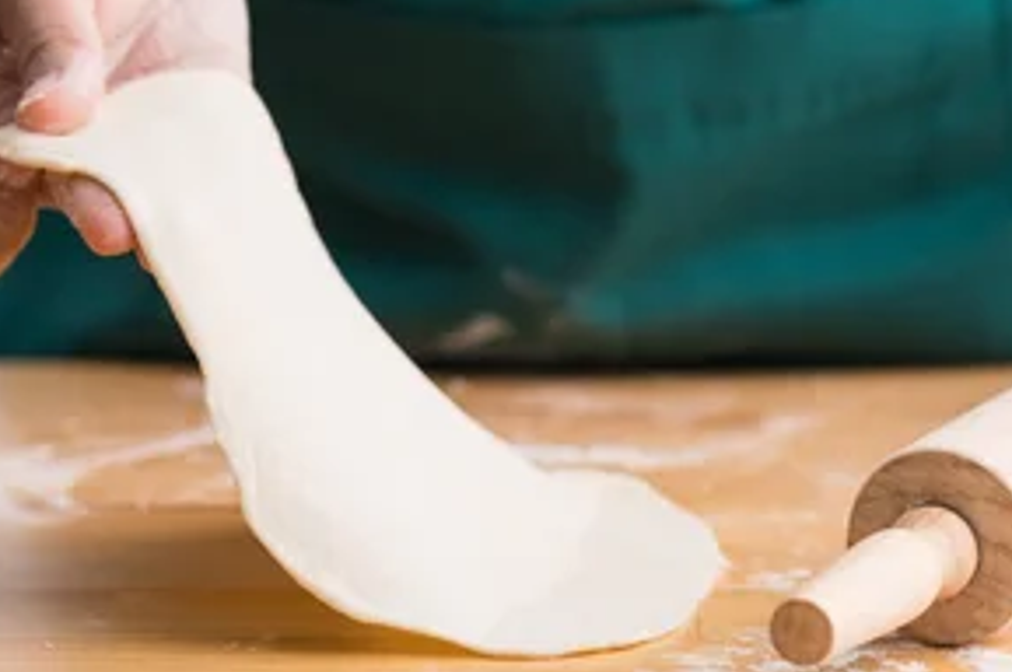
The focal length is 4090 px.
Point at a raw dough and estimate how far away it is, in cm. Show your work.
Pixel: (362, 407)
Opposite edges: (89, 127), (600, 645)
Size in pixels = sqrt((600 - 89)^2 + (645 - 127)^2) = 728 px
True size ≈ 23.8 cm
Depth = focal length * true size / size in pixels = 4090 * 23.8 / 728 = 133.7 cm
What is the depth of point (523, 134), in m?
1.668
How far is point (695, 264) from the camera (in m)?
1.691
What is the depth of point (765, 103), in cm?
167.5
